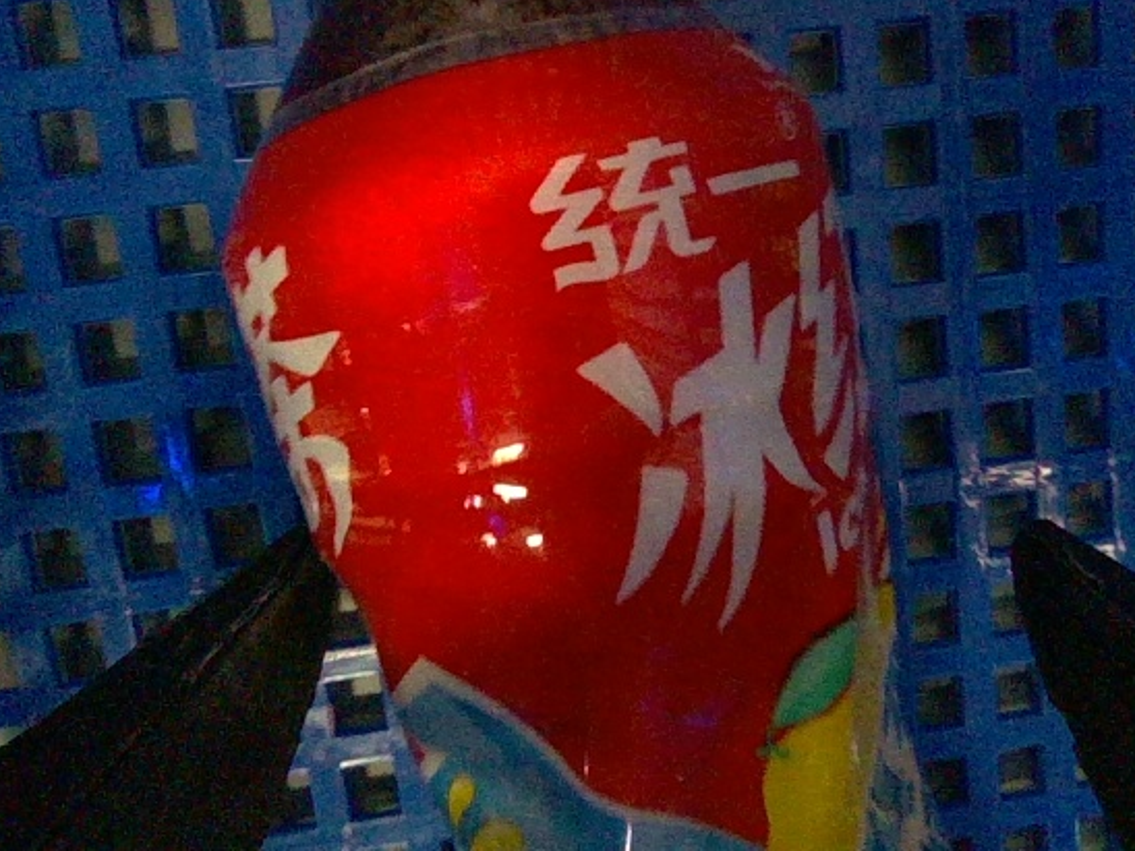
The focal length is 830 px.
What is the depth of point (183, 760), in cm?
7.0
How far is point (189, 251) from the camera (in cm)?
12.2
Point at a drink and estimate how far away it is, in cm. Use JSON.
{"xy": [562, 439], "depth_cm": 6.4}
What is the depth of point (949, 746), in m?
0.139
